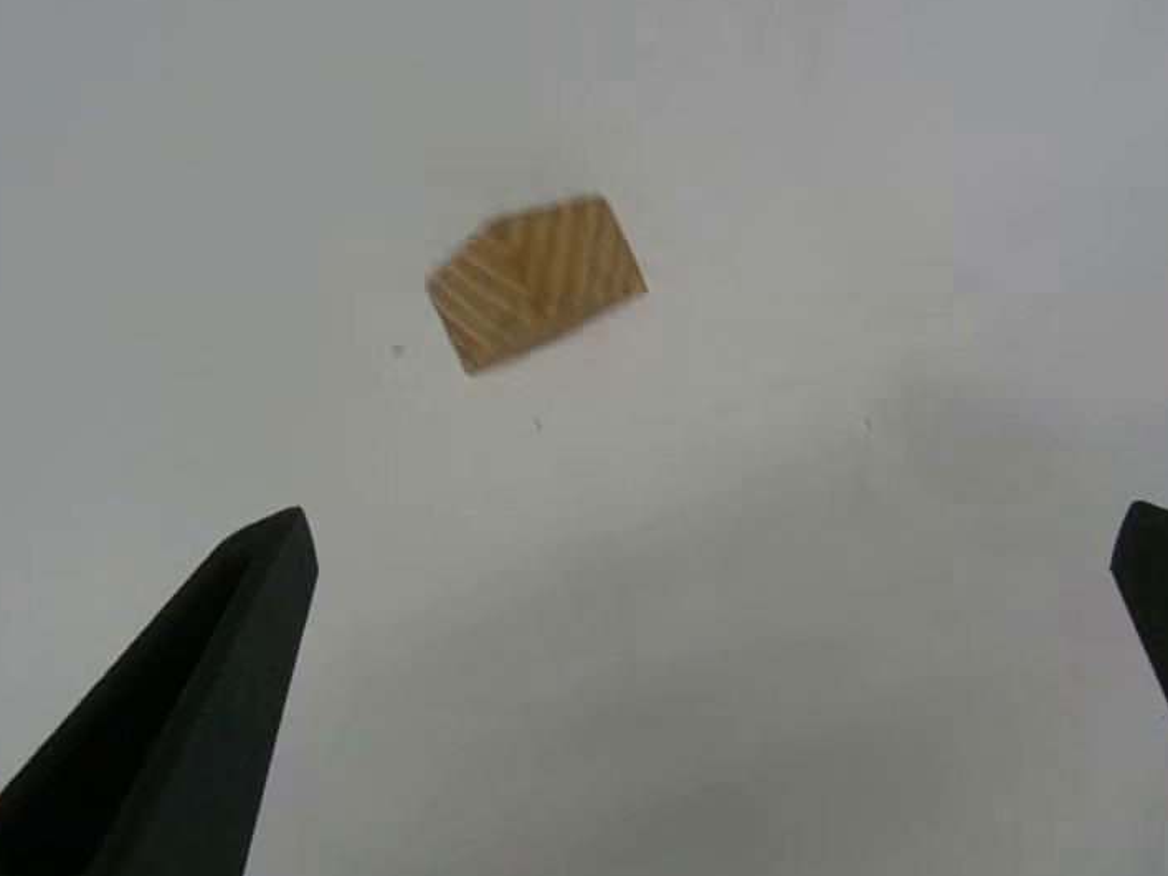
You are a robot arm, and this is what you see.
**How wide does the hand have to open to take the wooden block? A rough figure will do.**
Best guess: 3 centimeters.

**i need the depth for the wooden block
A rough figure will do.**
I'd say 24 centimeters.

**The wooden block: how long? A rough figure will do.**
around 5 centimeters

